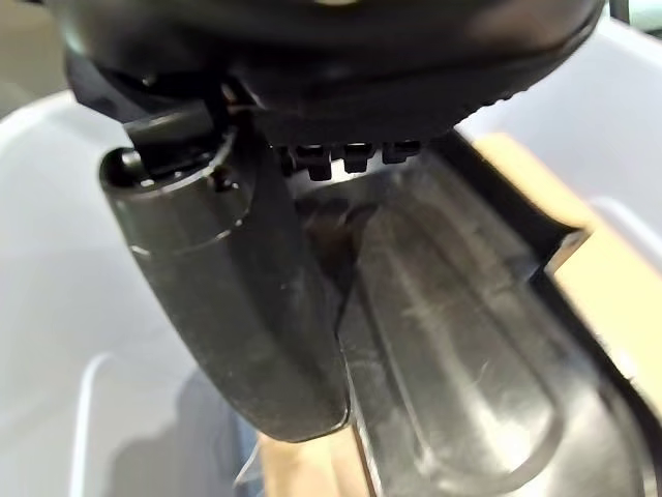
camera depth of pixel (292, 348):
0.077 m
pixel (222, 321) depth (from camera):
0.064 m
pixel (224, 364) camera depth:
0.073 m
